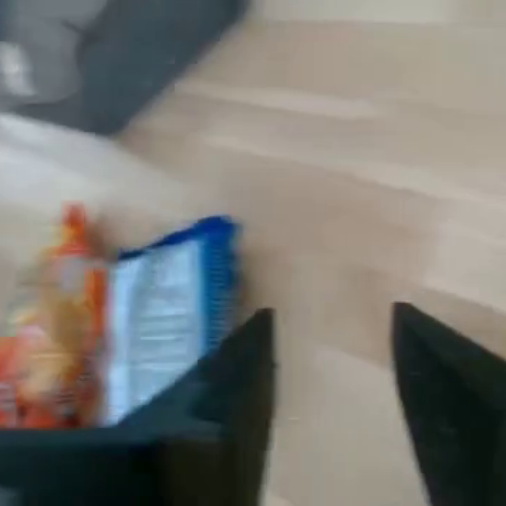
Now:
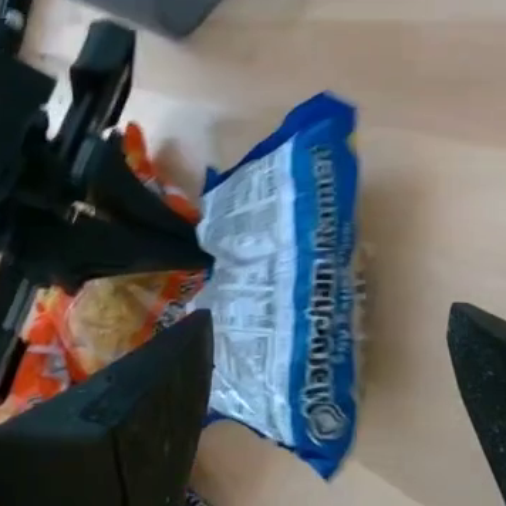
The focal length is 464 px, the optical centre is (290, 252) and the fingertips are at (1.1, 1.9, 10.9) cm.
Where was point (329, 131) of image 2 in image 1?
[220, 240]
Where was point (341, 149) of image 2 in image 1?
[227, 253]
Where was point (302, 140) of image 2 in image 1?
[202, 242]
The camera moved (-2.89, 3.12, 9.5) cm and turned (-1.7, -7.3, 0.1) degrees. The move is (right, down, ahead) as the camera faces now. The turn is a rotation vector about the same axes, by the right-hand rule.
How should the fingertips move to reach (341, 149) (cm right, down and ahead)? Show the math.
Same point in image 1: (227, 253)
Lens distortion: small
Without the rotation = (227, 253) rotated by (1.7, 7.3, -0.1) degrees = (286, 239)
Disparity in y = 239 - 149 = 90 px
Pixels from centre = 239 - 252 = -13 px
Depth = (focal length × move down - pixels from centre × move ahead) / disparity = (464 × 3.12 - (-13) × 9.5) / 90 = (1447.68 - (-123.5)) / 90 = 1571.18 / 90 = 17.5 cm
Right of the camera = (x - centre x) × depth / focal length = (341 - 290) × 17.5 / 464 = 1.9 cm
Down from the camera = (y - centre y) × depth / focal length = (149 - 252) × 17.5 / 464 = -3.9 cm
Offset = (right, down, depth) - fingertips = (1.9, -3.9, 17.5) - (1.1, 1.9, 10.9) = (0.8, -5.8, 6.6) cm
If I closed now, would that point be between the fingertips? no
